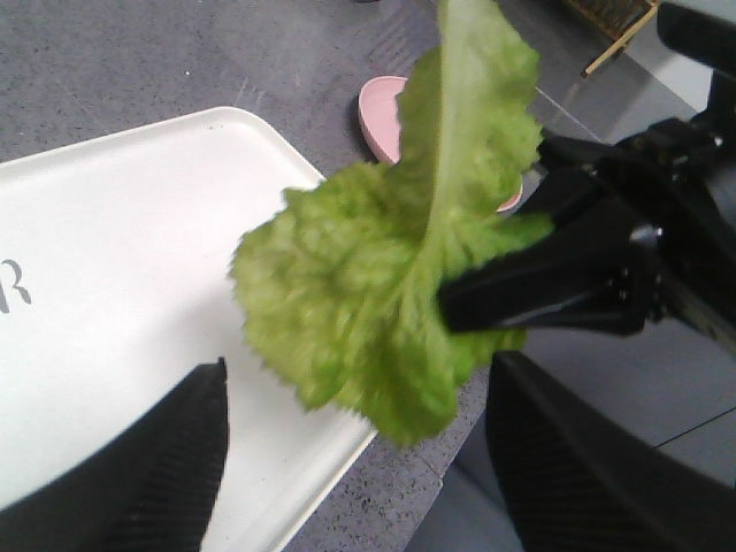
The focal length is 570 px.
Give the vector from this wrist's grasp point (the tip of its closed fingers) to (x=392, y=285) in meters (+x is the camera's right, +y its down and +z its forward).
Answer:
(0.013, -0.019, 0.074)

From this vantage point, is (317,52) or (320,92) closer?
(320,92)

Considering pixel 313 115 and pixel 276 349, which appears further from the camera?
pixel 313 115

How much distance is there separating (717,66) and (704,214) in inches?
1.96

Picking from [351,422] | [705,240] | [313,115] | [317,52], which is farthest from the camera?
[317,52]

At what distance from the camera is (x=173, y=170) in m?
0.418

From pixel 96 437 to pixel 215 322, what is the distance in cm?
9.5

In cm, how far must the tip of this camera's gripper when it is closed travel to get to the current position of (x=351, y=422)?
24.3

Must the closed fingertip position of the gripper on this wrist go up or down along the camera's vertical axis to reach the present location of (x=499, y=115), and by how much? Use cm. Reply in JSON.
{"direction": "up", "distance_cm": 7.4}

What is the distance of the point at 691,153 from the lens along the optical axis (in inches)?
7.44

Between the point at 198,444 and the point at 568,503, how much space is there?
0.196 ft

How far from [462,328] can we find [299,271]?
0.061m

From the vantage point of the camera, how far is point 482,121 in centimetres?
18.0

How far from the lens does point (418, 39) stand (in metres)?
0.804

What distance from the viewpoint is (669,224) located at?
194 millimetres

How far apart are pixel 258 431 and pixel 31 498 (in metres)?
0.258

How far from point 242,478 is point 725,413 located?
3.131 ft

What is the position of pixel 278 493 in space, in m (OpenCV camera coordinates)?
(-0.039, 0.128, 0.304)

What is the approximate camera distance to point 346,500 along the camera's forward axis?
1.057 ft

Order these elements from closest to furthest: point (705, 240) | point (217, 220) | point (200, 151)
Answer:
point (705, 240) < point (217, 220) < point (200, 151)

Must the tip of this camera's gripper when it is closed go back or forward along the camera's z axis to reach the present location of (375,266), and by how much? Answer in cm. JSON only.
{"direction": "forward", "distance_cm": 7.4}

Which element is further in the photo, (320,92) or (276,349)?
(320,92)

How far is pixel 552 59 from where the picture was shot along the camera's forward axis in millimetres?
1011

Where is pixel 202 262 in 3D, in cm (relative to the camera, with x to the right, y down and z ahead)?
(-10.0, 0.7, 37.8)

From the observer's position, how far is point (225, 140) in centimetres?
46.6

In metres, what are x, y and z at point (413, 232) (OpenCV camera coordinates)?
(0.021, -0.007, 0.201)

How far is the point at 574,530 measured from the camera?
80 millimetres
